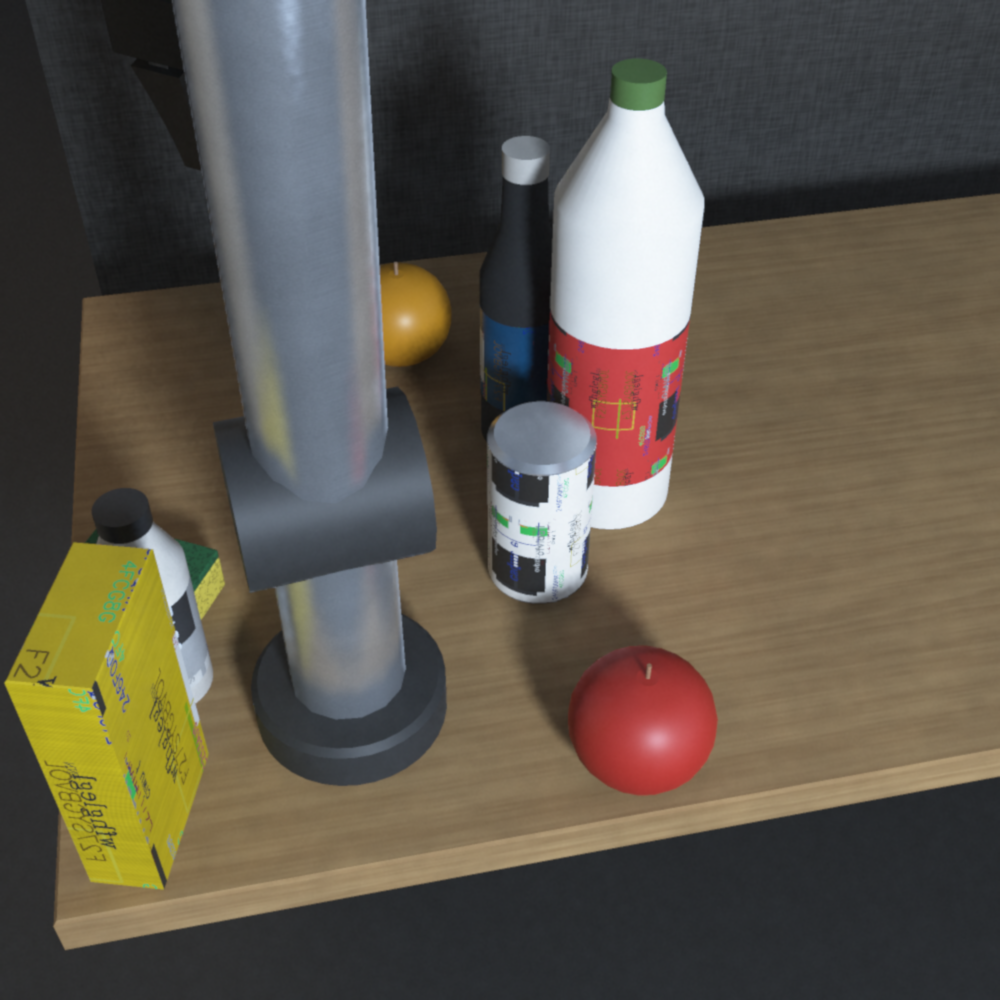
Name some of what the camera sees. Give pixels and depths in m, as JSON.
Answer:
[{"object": "bottle", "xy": [625, 292], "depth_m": 0.747}]

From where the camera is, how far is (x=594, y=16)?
117.9 cm

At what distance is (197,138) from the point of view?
1.561 ft

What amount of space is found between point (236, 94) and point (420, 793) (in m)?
0.425

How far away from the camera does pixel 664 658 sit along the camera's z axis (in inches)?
27.86

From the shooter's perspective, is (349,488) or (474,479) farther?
(474,479)

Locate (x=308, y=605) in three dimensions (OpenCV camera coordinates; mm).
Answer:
(-99, 54, 661)

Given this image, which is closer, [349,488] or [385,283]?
[349,488]

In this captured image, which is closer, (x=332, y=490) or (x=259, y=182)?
(x=259, y=182)

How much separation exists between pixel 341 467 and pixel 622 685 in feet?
0.683

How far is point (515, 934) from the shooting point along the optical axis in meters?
1.399

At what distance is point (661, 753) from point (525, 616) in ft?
0.562

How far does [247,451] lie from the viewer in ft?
1.978

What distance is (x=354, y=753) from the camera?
28.03 inches

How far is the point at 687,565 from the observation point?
859 mm

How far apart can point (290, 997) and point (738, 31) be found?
1.075 meters

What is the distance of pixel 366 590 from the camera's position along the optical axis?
0.660 metres

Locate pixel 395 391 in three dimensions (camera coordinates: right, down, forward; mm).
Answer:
(-52, -54, 641)
